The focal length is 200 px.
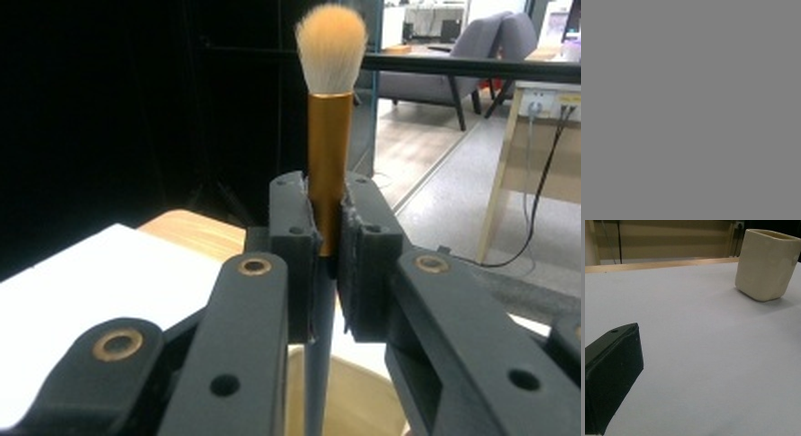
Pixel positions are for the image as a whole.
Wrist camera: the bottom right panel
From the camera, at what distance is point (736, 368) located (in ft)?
0.676

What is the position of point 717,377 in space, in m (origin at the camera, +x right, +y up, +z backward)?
(0.025, -0.050, -0.194)

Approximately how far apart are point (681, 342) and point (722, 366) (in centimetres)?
5.7

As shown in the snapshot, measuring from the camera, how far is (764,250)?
0.970 feet

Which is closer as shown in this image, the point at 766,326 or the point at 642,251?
the point at 766,326

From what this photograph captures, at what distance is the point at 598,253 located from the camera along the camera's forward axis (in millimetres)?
1459

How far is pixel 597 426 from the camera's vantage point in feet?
0.213

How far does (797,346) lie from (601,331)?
24.4cm

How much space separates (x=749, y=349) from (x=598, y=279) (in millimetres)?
277

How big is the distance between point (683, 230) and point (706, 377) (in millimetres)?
1693

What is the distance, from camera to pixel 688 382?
0.187 m

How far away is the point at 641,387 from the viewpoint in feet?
0.586

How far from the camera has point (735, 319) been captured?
0.287 metres

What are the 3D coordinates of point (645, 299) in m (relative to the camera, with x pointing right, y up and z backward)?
(-0.070, 0.043, -0.309)

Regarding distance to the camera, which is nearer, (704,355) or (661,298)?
(704,355)

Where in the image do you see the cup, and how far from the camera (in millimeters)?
[768, 263], 299 millimeters

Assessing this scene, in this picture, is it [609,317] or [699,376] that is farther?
[609,317]

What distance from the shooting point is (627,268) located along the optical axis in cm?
46.3
